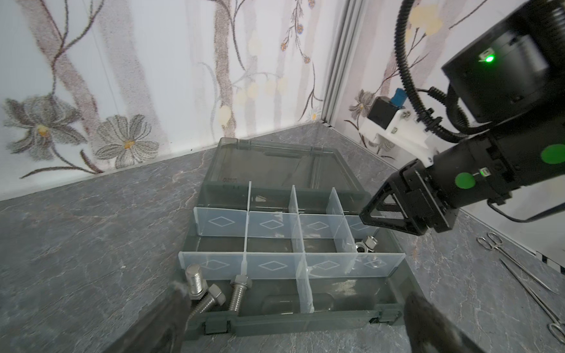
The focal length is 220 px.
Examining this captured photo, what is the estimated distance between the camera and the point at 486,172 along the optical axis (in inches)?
6.97

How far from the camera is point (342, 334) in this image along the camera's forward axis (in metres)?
0.25

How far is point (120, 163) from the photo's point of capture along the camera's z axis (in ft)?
1.43

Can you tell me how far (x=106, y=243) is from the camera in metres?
0.30

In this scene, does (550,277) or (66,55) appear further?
(550,277)

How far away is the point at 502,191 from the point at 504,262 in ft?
1.07

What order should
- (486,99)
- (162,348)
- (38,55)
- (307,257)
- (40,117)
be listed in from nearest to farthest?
(162,348)
(486,99)
(307,257)
(38,55)
(40,117)

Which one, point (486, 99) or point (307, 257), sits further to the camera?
point (307, 257)

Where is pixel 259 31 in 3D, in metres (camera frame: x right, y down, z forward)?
(-0.051, -0.308, 0.493)

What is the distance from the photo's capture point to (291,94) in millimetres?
641

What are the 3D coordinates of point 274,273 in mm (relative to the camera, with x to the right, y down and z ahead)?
(-10, 116, 278)

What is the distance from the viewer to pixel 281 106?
2.088 ft

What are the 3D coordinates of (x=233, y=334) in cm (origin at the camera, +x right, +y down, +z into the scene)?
(-5.2, 16.1, 23.9)

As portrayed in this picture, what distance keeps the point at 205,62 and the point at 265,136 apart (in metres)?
0.21

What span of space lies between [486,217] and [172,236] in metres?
0.70

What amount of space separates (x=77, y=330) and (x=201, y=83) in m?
0.41

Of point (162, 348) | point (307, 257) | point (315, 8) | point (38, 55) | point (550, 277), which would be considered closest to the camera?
point (162, 348)

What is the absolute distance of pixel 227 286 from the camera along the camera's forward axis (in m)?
0.27

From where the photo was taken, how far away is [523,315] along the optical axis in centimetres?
30.4

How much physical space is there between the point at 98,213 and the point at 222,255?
0.23 m

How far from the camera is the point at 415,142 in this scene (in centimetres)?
22.9

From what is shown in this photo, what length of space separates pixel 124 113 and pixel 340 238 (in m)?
0.42
